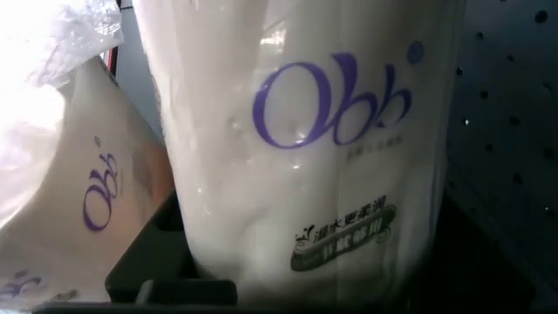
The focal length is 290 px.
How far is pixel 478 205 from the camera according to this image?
237mm

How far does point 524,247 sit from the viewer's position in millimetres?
205

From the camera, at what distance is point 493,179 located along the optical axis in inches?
8.70

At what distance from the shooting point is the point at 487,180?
226 millimetres

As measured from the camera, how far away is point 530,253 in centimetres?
20.2

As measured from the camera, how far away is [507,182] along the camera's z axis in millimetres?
209

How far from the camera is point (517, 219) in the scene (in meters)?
0.206
